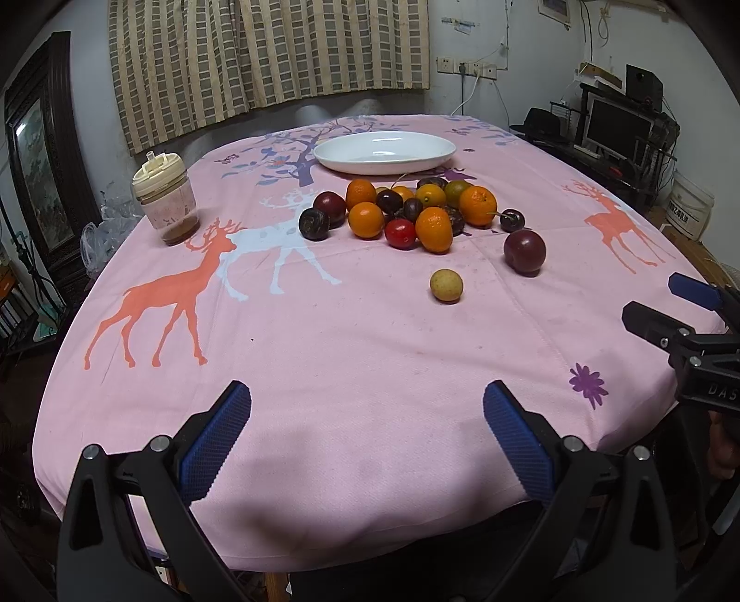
Operator: The small yellow fruit at 445,283, the jar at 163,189: which is bigger in real life?
Robot: the jar
Operator: In this image, would the jar be right or left of the small yellow fruit at 445,283?
Robot: left
Operator: quick one: in the image, would the pink deer-print cloth at 366,448 go down or up to get to the small yellow fruit at 445,283?
Robot: up
Operator: For the white oval dish at 368,153 to reach the small yellow fruit at 445,283, which depth direction relative to the camera is needed: farther or closer?
Robot: closer
Operator: To reach the pink deer-print cloth at 366,448, does the jar need to go left or right, judging by the image?
Robot: right
Operator: Which way in the image, up or down, should the robot move the pink deer-print cloth at 366,448 to put it at the white oval dish at 368,153?
Robot: up
Operator: To put the white oval dish at 368,153 where the jar is, should it go right or left in the photo?
Robot: left
